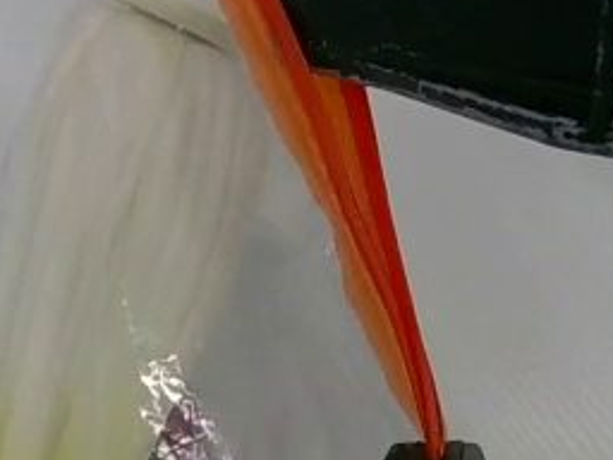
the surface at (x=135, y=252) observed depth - 14.3 in
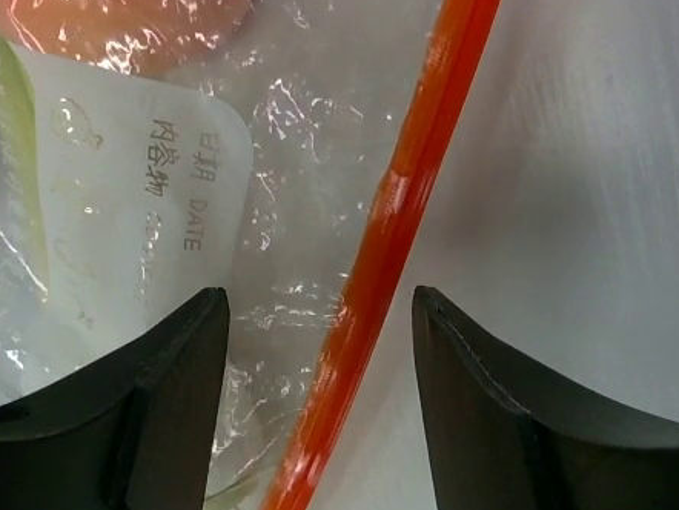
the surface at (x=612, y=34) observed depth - 5.0 in
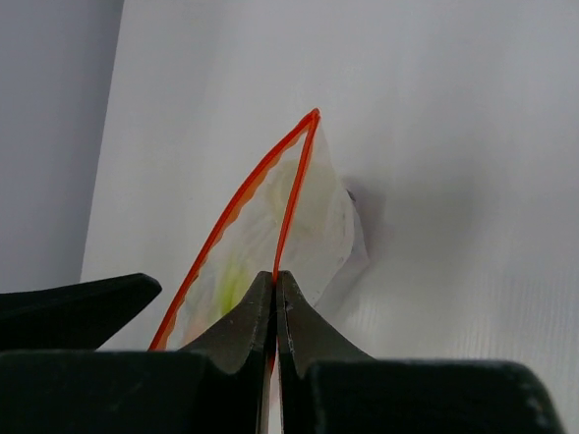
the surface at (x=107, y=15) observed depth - 28.4 in
